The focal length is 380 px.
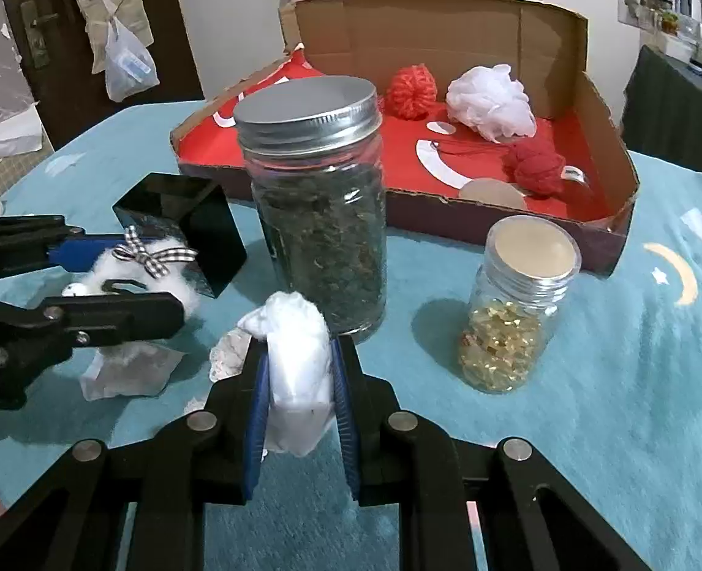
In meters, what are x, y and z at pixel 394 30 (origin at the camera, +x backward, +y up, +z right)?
(-0.374, 0.297, 0.062)

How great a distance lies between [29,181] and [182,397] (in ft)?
1.710

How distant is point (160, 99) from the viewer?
1.346m

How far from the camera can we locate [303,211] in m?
0.140

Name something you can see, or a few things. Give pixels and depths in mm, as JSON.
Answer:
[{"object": "tall jar", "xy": [317, 211], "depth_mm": 140}, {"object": "white soft wad", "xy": [299, 370], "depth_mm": 106}]

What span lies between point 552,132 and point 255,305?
1.191 feet

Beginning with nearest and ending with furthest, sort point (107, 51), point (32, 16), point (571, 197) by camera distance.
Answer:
point (571, 197), point (32, 16), point (107, 51)

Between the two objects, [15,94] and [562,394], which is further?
[15,94]

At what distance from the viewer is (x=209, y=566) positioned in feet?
0.403

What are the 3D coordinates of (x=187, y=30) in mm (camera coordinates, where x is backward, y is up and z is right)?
(-1329, 1167, -722)

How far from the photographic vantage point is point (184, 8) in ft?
4.078

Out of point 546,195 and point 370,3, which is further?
point 370,3

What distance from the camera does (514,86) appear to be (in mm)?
320

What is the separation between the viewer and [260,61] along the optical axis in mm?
1357

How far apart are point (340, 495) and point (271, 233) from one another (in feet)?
0.390

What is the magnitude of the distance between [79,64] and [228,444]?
4.929ft

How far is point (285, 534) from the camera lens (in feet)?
0.445

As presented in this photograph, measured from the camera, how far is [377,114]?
129 millimetres
